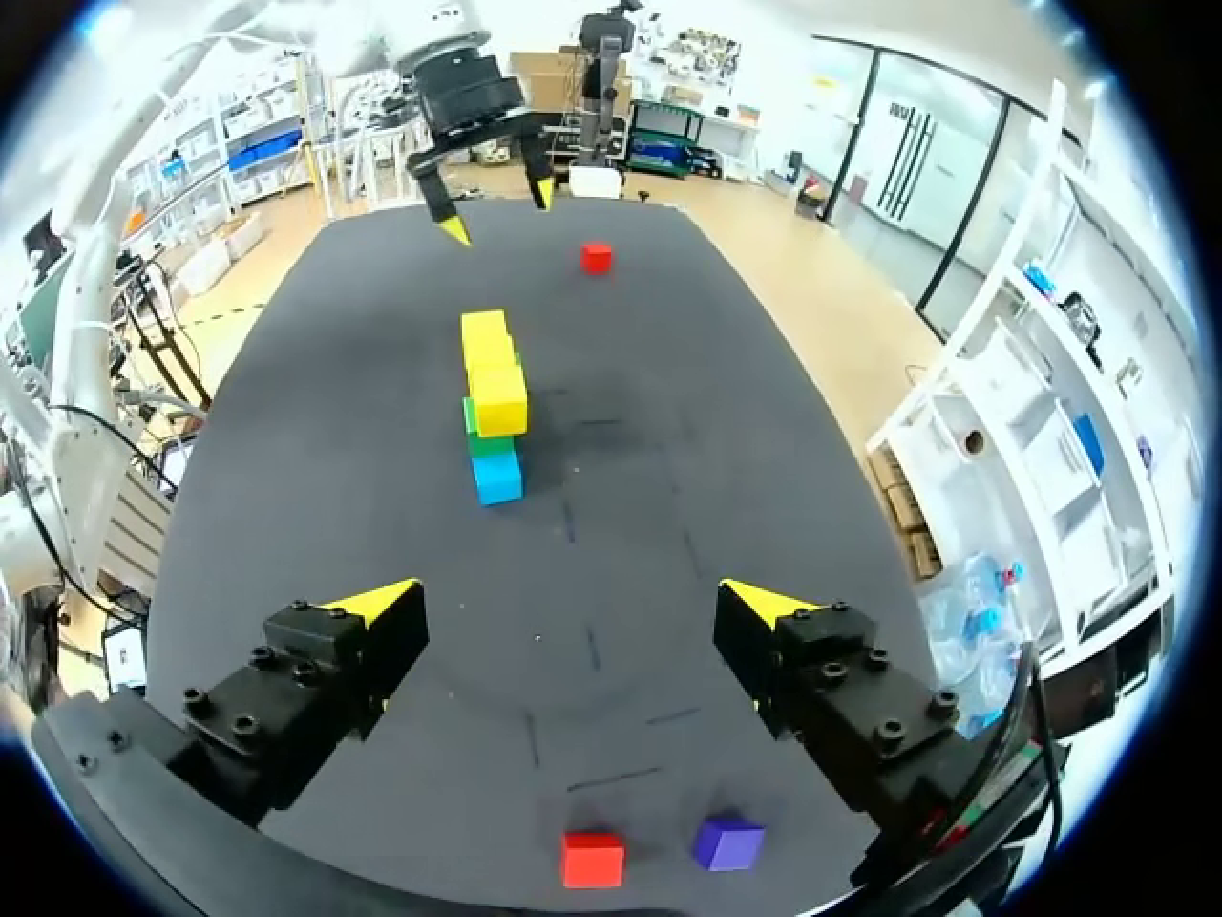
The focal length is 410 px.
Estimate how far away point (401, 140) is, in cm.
180.3
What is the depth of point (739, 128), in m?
2.895
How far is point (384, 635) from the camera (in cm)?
7.9
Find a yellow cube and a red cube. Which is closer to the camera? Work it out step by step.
Yellow cube: at (499, 386), depth: about 23.0 cm
Red cube: at (596, 253), depth: about 46.3 cm
Compare the depths: 23.0 < 46.3
Closer to the camera: yellow cube
